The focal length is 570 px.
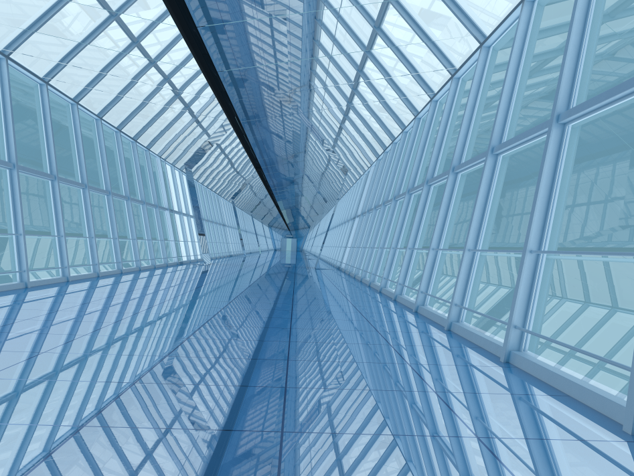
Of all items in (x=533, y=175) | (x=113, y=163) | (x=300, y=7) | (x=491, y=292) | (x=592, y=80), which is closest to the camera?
(x=300, y=7)

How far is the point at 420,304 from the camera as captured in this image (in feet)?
31.3

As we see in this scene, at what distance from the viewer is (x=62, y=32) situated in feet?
27.5

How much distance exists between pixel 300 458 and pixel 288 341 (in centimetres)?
329

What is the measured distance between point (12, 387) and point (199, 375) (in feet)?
3.94

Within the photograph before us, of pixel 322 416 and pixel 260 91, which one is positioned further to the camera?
pixel 260 91

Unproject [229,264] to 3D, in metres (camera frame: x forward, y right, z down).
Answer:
(27.12, -3.93, 1.10)

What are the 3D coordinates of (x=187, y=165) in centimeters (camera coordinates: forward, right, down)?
(2602, -591, -323)

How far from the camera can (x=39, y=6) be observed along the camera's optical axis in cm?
731

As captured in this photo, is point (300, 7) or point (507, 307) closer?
point (300, 7)

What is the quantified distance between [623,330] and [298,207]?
75.8ft

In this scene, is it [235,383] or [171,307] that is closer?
[235,383]

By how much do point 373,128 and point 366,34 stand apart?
831 centimetres

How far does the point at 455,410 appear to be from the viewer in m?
3.88

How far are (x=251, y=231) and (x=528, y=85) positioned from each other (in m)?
37.7

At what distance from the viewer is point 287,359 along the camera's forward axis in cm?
530

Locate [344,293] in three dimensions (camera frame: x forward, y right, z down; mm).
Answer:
(12707, 572, 1083)

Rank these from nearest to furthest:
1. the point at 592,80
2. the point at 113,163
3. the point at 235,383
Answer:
the point at 235,383, the point at 113,163, the point at 592,80

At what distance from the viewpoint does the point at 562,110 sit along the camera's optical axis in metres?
5.60

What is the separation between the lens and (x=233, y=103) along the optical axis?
11.0 m

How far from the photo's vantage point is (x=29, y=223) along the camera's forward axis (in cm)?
3087

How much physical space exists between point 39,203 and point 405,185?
64.1 feet

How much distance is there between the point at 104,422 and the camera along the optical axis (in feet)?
11.1
